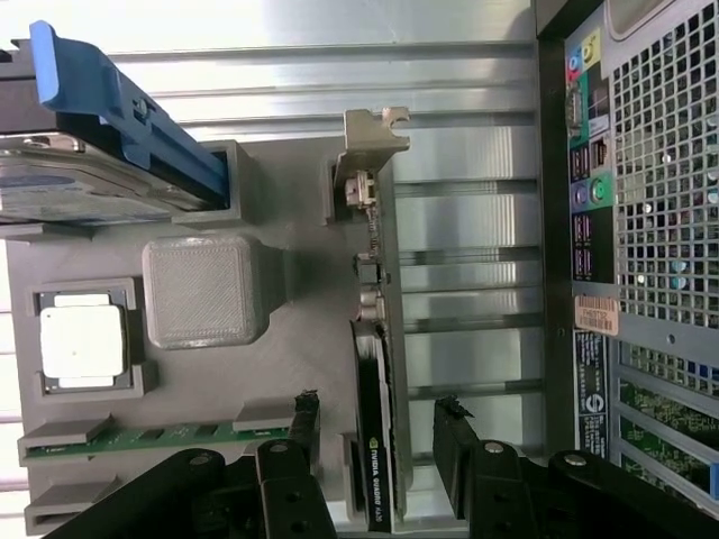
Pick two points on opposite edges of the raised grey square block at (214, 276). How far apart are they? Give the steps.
Actual size ≈ 2.8 cm
Opposite edges: (211, 234), (219, 346)
Size in pixels = √((219 − 211)² + (346 − 234)²) = 112 px
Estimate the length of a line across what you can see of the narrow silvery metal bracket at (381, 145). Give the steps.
Actual size ≈ 1.9 cm
Opposite edges: (344, 147), (408, 145)
Size in pixels = √((408 − 344)² + (147 − 145)²) = 64 px
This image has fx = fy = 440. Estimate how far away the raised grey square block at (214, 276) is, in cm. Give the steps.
Distance from the camera = focal length × actual size / size in pixels = 440 × 2.8 / 112 = 11.0 cm
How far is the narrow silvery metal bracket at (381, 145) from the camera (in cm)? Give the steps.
Distance from the camera = focal length × actual size / size in pixels = 440 × 1.9 / 64 = 13.1 cm
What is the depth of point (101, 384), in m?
0.23
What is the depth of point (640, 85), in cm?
18.3
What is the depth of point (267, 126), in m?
0.26
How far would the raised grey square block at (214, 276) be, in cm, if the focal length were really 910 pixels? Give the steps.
Distance from the camera = focal length × actual size / size in pixels = 910 × 2.8 / 112 = 22.8 cm
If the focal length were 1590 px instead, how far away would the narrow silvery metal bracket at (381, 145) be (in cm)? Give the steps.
Distance from the camera = focal length × actual size / size in pixels = 1590 × 1.9 / 64 = 47.2 cm
